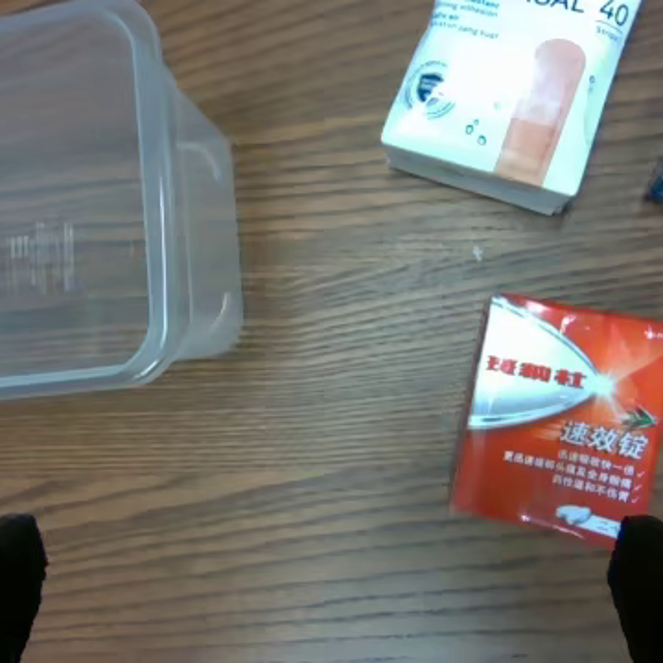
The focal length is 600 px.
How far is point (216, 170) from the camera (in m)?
0.28
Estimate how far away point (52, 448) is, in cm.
31.2
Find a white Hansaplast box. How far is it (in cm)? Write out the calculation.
Pixel: (505, 85)
Opposite edges: (417, 51), (601, 112)
Size in the image = √((601 - 417)² + (112 - 51)²) = 194 px
Physical size ≈ 7.4 cm
Depth = focal length × physical size / size in the image = 600 × 7.4 / 194 = 22.9 cm
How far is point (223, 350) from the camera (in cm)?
28.6
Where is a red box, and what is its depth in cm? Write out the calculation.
Pixel: (575, 369)
Opposite edges: (543, 527), (587, 310)
Size in the image = √((587 - 543)² + (527 - 310)²) = 221 px
Physical size ≈ 8.5 cm
Depth = focal length × physical size / size in the image = 600 × 8.5 / 221 = 23.1 cm
